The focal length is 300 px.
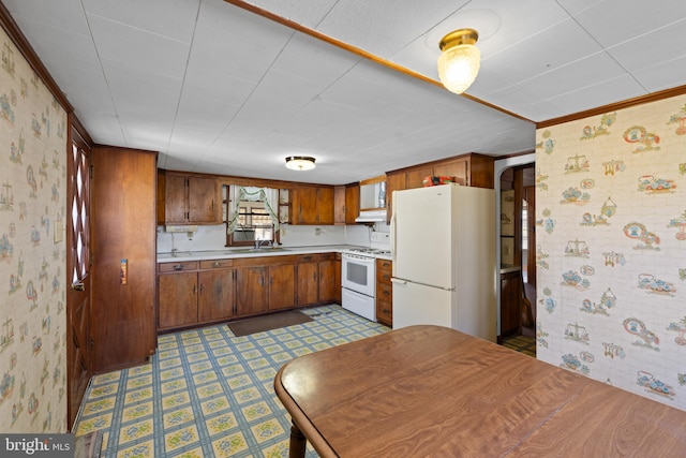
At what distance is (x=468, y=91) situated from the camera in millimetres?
1619

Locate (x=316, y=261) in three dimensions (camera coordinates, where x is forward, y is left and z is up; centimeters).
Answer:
(484, 43, -52)

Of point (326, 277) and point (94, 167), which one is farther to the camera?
point (326, 277)

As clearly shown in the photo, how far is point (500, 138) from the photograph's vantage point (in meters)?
2.60

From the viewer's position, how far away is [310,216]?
528 cm

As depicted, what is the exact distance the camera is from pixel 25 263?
125 centimetres

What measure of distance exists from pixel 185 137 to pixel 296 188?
8.49 feet

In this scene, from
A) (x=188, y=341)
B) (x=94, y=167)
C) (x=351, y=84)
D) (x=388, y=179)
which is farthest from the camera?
(x=388, y=179)

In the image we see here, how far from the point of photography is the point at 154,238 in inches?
114

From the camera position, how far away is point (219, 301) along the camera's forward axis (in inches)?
157

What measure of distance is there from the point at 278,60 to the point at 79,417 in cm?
269

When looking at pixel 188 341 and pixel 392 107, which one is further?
pixel 188 341

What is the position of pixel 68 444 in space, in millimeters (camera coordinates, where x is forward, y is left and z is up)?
(1412, 1307, -1024)

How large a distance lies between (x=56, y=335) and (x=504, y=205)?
13.4ft

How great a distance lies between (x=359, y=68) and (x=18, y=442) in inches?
82.1

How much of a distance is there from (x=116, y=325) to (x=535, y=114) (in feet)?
12.7

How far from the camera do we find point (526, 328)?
3824 millimetres

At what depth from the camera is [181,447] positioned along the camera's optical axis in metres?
1.80

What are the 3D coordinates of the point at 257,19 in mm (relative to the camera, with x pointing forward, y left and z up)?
(1096, 314, 771)

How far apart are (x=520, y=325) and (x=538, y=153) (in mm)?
2501

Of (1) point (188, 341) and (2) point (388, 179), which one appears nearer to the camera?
(1) point (188, 341)

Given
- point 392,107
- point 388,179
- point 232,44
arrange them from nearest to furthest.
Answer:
point 232,44
point 392,107
point 388,179

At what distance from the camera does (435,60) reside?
4.20ft
